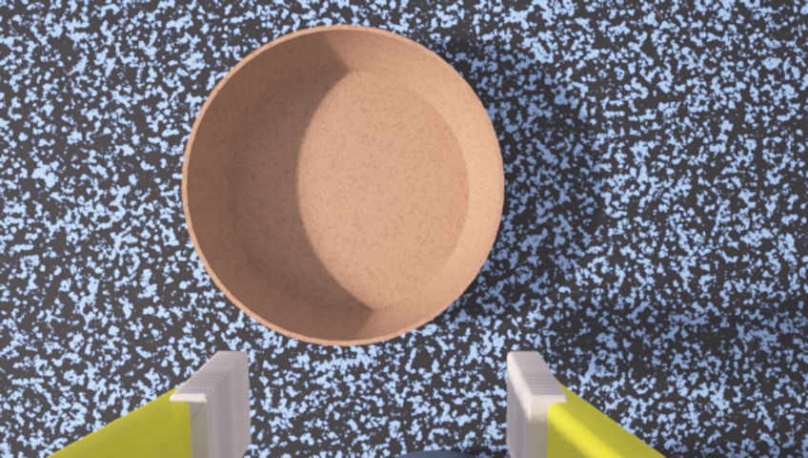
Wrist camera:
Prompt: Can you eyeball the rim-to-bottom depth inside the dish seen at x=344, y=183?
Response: 2 centimetres

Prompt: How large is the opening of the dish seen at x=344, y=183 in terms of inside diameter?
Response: 10 centimetres

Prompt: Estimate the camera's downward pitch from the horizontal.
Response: 87 degrees

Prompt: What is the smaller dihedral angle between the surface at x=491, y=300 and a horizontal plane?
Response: 0 degrees

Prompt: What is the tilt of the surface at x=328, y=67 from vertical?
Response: 23 degrees

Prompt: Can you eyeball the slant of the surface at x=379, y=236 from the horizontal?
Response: 0 degrees

